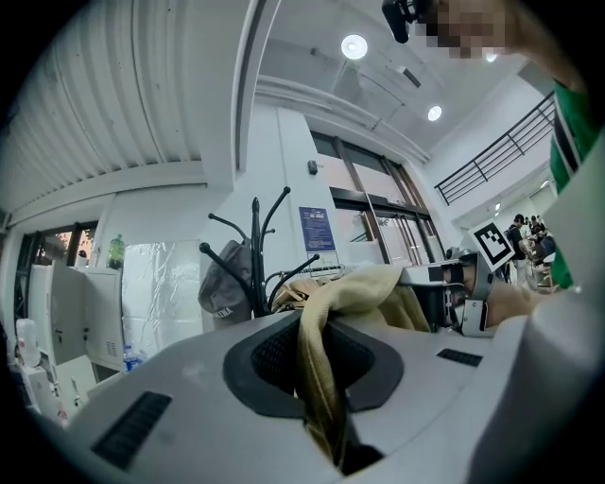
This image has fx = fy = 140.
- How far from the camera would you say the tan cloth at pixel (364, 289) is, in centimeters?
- About 10.4 cm
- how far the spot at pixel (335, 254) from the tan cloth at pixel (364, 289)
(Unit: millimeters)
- About 1214 mm
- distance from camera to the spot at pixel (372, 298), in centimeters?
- About 10.3 cm
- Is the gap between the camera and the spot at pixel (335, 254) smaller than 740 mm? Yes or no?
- No
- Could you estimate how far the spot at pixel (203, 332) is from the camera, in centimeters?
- About 43.5 cm
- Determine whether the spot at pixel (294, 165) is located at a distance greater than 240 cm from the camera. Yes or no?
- No
